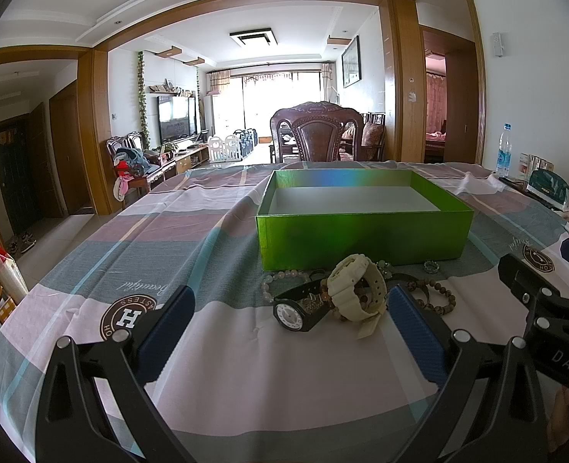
Question: Which of the two, pixel (x=256, y=301) or pixel (x=271, y=92), is further from the camera?
A. pixel (x=256, y=301)
B. pixel (x=271, y=92)
Answer: B

Question: From where this photo was taken, how far away is pixel (x=218, y=203)?
A. 3.15 meters
B. 0.50 meters
C. 1.70 meters
D. 0.92 meters
Answer: B

Question: Give me the depth of pixel (x=406, y=112).
A. 3.29 meters
B. 0.60 meters
C. 1.06 meters
D. 1.87 meters
Answer: D

Question: Compute the norm of the vector from pixel (x=157, y=120) to pixel (x=271, y=92).
A. 5.94 meters
B. 2.81 meters
Answer: B

Question: Compute the depth of pixel (x=320, y=70) in camera coordinates.
A. 4.65 meters
B. 2.55 meters
Answer: A

Question: I'm checking: pixel (x=384, y=58) further than 4 meters from the camera?
A. No
B. Yes
Answer: A

Question: Find the real distance, not the image one, between pixel (x=256, y=301) and pixel (x=384, y=58).
A. 2.77 meters
B. 5.98 meters
C. 4.07 meters
Answer: A

Question: please estimate depth for pixel (x=157, y=120)
A. 3.51 meters
B. 1.73 meters
C. 7.10 meters
Answer: A

